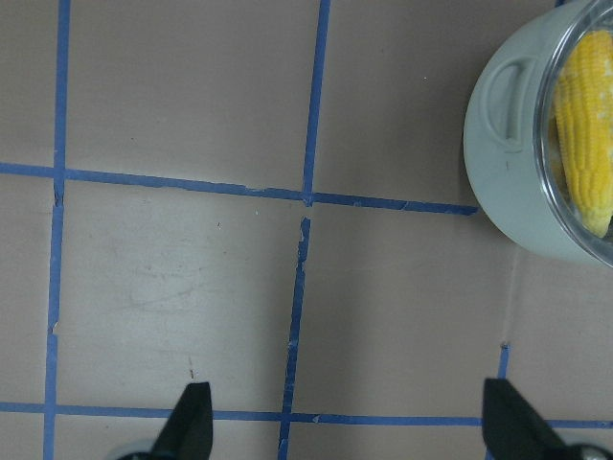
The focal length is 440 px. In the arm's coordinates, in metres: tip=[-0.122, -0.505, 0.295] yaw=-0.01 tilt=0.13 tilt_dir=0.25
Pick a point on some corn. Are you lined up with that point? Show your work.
Corn: pixel (584, 86)
Where the gripper would land: (286, 265)
Offset right in the image ~ 0.251 m
Offset up in the image ~ 0.158 m
Image right, in the arm's axes = (cos(yaw), sin(yaw)) = (cos(-0.01), sin(-0.01)) = (1.000, -0.010)
Image up, in the arm's axes = (-sin(yaw), cos(yaw)) = (0.010, 1.000)
Move = offset right * image right + offset up * image up = 0.251 * (1.000, -0.010) + 0.158 * (0.010, 1.000) = (0.253, 0.155) m
Target = tip + move = (-0.122, -0.505) + (0.253, 0.155) = (0.131, -0.350) m
Distance to move = sqrt(0.253**2 + 0.155**2) = 0.297 m
Lined up (within 0.02 m)? 0.297 >= 0.02, so no
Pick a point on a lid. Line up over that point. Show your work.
Lid: pixel (595, 18)
Where the gripper would land: (286, 265)
Offset right in the image ~ 0.228 m
Offset up in the image ~ 0.197 m
Image right, in the arm's axes = (cos(yaw), sin(yaw)) = (cos(-0.01), sin(-0.01)) = (1.000, -0.010)
Image up, in the arm's axes = (-sin(yaw), cos(yaw)) = (0.010, 1.000)
Move = offset right * image right + offset up * image up = 0.228 * (1.000, -0.010) + 0.197 * (0.010, 1.000) = (0.230, 0.195) m
Target = tip + move = (-0.122, -0.505) + (0.230, 0.195) = (0.108, -0.310) m
Distance to move = sqrt(0.230**2 + 0.195**2) = 0.302 m
Lined up already (within 0.02 m)? 0.302 >= 0.02, so no
